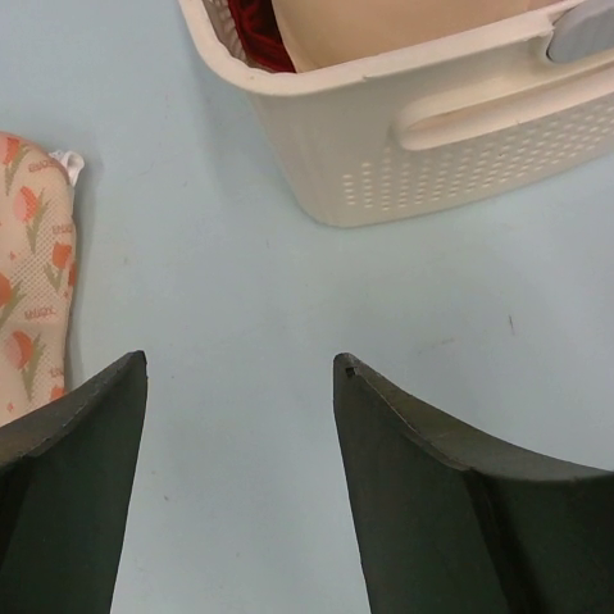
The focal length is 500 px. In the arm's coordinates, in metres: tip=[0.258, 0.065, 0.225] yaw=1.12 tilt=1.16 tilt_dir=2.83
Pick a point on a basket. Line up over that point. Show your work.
Basket: at (445, 123)
Going straight down, the gripper lands at: (335, 405)
Offset right in the image ≈ 0.073 m
Offset up in the image ≈ 0.112 m
Image right, in the arm's axes = (cos(yaw), sin(yaw)) = (cos(1.12), sin(1.12)) = (0.436, 0.900)
Image up, in the arm's axes = (-sin(yaw), cos(yaw)) = (-0.900, 0.436)
Move = offset right × image right + offset up × image up = 0.073 × (0.436, 0.900) + 0.112 × (-0.900, 0.436) = (-0.069, 0.115) m
Goal = tip + move = (0.258, 0.065) + (-0.069, 0.115) = (0.189, 0.180) m
Length of the move = √((-0.069)² + 0.115²) = 0.134 m
Lined up before the move (within 0.02 m)? 0.134 ≥ 0.02, so no
